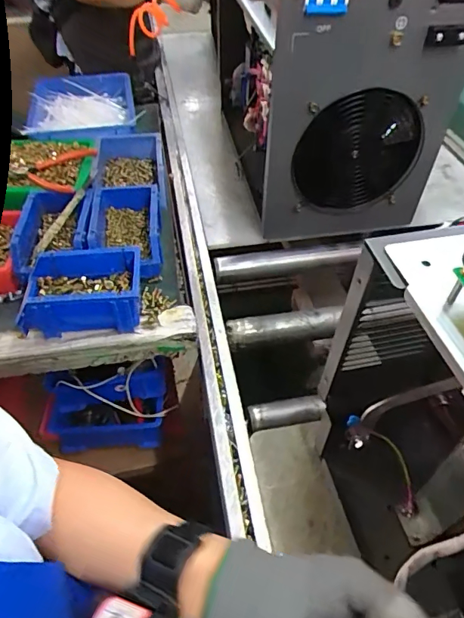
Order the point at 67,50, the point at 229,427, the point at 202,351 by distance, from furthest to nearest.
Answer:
1. the point at 67,50
2. the point at 202,351
3. the point at 229,427

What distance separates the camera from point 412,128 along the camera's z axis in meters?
0.660

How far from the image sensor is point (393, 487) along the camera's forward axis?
0.464 meters

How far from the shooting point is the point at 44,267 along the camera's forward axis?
0.611m

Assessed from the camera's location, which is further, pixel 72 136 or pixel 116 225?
pixel 72 136

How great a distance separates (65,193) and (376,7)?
0.518 m

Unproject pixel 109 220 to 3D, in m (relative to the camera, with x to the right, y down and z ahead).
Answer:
(-0.207, -0.150, 0.733)

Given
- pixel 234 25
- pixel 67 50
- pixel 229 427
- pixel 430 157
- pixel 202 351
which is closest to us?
pixel 229 427

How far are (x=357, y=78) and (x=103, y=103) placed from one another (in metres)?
0.621

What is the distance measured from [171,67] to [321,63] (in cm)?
99.7

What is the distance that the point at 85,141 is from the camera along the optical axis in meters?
0.833

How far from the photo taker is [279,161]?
69.8 cm

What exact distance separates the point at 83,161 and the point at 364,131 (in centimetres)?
48.6

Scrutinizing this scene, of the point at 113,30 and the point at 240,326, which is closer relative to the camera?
the point at 240,326

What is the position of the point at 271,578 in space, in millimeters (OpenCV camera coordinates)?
(27, 180, 291)

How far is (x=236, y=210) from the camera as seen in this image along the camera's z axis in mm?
856

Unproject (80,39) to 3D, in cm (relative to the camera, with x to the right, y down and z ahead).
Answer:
(-42.8, -76.2, 123.1)

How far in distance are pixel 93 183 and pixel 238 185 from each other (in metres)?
0.303

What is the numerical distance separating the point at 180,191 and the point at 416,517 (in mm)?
705

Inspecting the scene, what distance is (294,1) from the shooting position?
1.719 feet

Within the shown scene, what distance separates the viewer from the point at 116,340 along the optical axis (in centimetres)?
58.3

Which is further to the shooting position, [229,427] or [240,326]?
[240,326]

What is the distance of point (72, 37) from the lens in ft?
4.065
